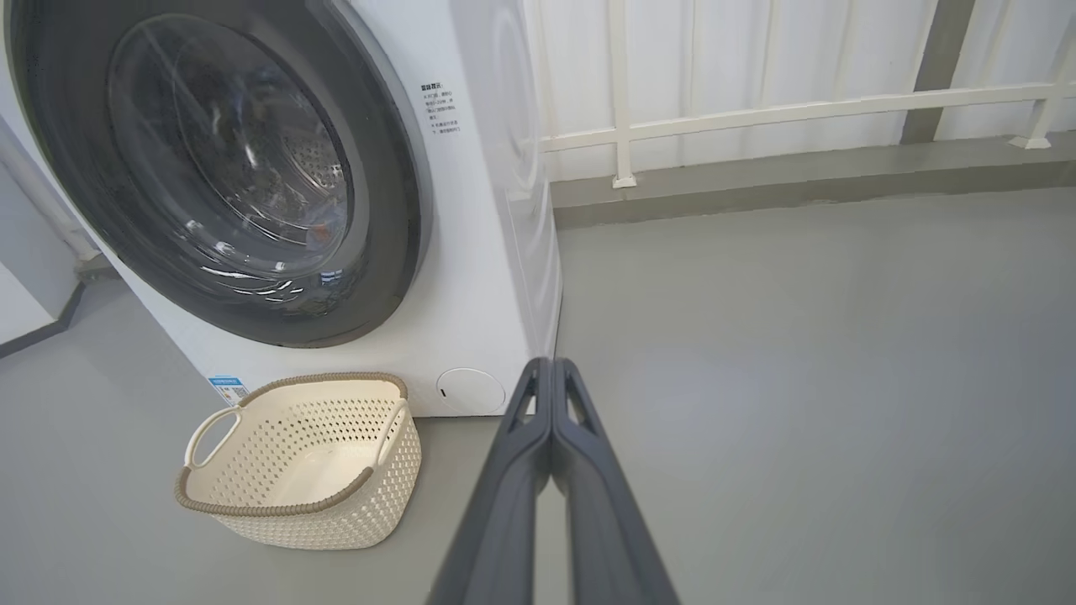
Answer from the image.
Q: To blur out the basket at pixel <304, 477> for privacy, which half of the image can stay sharp, right or left?
(A) left
(B) right
A: (B) right
Q: If the camera panned right, would the basket at pixel <304, 477>'s distance from the centre of the view grow?
(A) no
(B) yes
A: (B) yes
